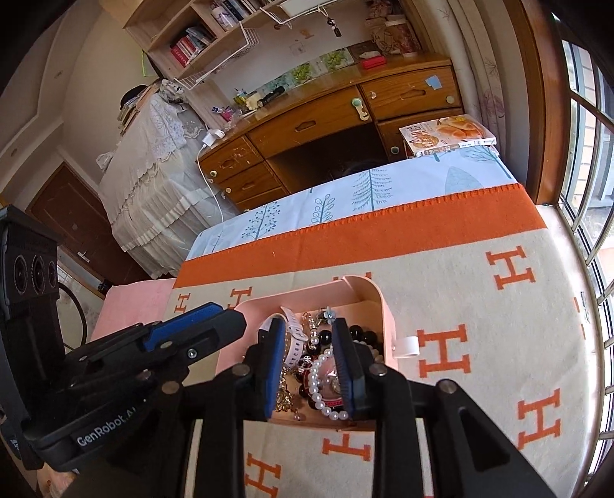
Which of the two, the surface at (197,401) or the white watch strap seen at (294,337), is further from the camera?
white watch strap seen at (294,337)

